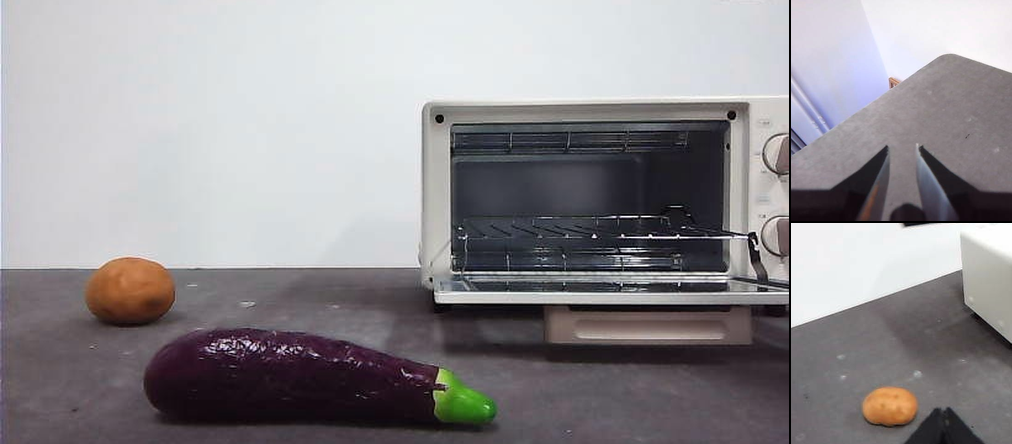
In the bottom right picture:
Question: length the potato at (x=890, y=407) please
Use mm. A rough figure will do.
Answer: Best guess, 93 mm.

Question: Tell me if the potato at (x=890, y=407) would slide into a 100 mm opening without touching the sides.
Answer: Yep.

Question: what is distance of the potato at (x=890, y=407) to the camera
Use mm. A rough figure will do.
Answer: Somewhere near 598 mm.

